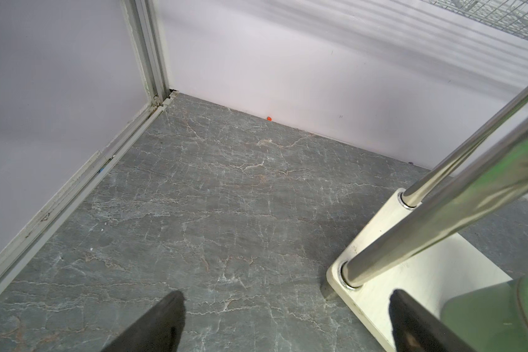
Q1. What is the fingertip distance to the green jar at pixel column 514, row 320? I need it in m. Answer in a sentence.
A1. Measured at the fingertips, my distance to the green jar at pixel column 514, row 320 is 0.200 meters.

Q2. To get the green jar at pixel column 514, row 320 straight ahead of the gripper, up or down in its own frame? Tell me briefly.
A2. The gripper should go down.

